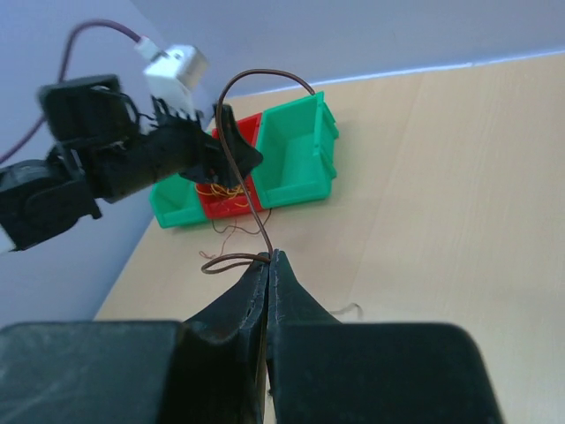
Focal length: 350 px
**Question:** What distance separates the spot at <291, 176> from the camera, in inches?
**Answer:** 24.5

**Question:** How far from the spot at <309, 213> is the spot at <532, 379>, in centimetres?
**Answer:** 34.4

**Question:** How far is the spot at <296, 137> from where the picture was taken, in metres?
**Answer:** 0.663

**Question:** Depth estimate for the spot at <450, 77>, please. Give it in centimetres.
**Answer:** 56.4

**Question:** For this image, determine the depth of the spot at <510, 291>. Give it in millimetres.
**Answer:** 369

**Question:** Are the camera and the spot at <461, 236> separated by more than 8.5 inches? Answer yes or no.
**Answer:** yes

